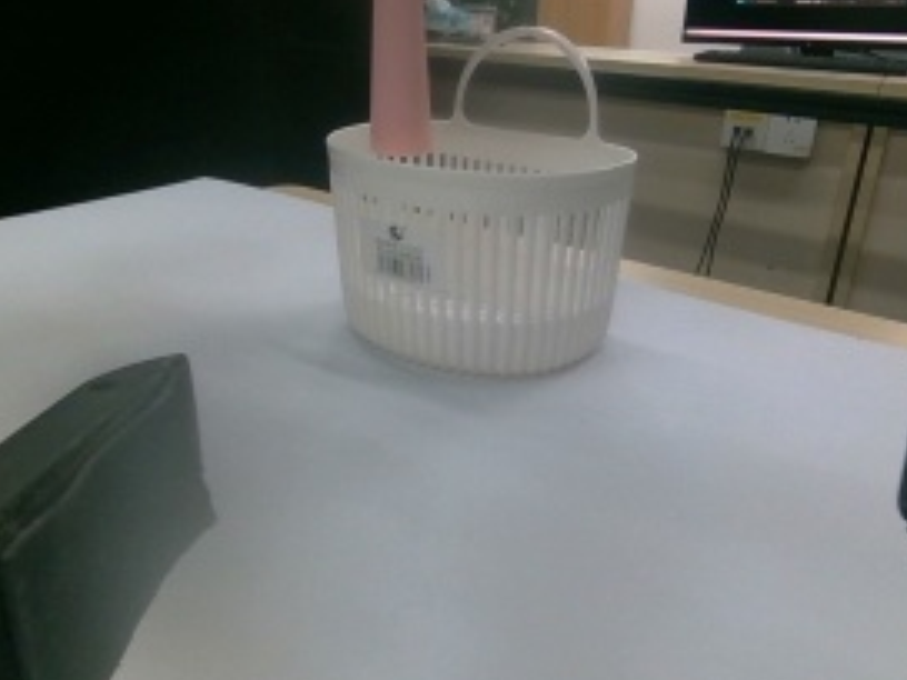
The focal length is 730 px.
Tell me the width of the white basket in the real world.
5.5 inches
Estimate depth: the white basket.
12.4 inches
